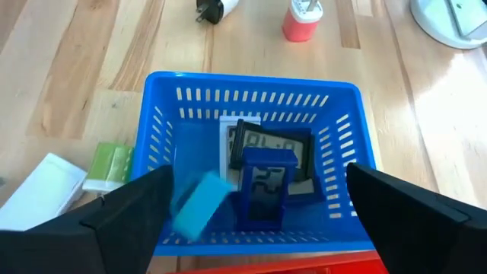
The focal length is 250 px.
Relative to the gripper, is the teal block at (x=198, y=202) on the left side? (yes/no)

yes

To head to the blue tray at (x=251, y=80), should the blue block at (x=265, y=186) move down or up in the image?

up

Which direction on screen, down or up, brings the teal block at (x=198, y=202) to the blue tray at (x=251, y=80)?

up

